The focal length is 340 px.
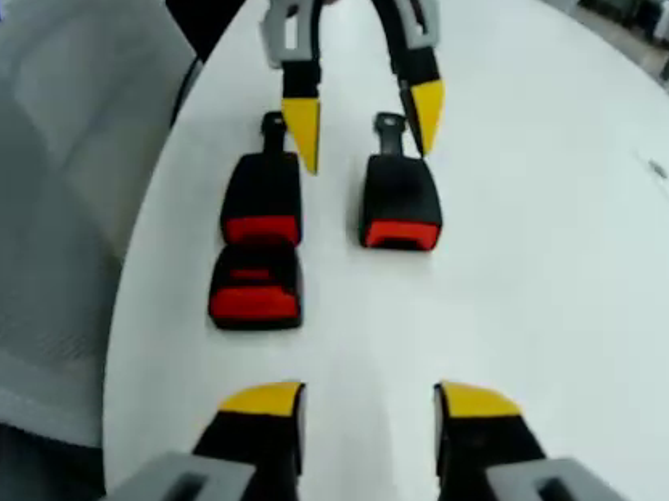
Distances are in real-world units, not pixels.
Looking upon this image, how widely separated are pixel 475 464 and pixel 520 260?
0.626 ft

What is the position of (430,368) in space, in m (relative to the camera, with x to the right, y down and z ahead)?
(0.052, 0.066, 0.176)

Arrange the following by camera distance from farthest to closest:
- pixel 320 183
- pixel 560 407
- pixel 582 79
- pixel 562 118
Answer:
pixel 582 79, pixel 562 118, pixel 320 183, pixel 560 407

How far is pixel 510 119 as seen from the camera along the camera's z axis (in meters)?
0.324

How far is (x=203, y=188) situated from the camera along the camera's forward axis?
0.810ft

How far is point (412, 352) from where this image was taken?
18.1 cm

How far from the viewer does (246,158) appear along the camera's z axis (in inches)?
9.02

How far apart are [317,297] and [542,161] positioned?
0.856 ft

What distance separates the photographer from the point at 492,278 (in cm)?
20.9

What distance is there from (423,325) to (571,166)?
0.839ft

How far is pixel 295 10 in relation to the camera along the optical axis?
0.153 metres

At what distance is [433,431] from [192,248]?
18.6cm

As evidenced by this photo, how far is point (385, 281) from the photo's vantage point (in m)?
0.207

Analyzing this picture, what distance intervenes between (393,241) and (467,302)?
2.41 inches

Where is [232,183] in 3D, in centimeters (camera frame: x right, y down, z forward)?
(-6.6, -4.2, 20.8)

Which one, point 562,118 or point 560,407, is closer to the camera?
point 560,407

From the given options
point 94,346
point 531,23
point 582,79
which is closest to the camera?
point 94,346

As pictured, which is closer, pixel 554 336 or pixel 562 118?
pixel 554 336

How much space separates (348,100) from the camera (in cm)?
32.3

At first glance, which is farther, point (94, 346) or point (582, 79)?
point (582, 79)

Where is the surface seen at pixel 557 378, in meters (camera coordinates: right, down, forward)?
(0.137, 0.082, 0.169)

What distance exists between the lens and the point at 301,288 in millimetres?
185

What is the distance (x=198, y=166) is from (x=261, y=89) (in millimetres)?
132
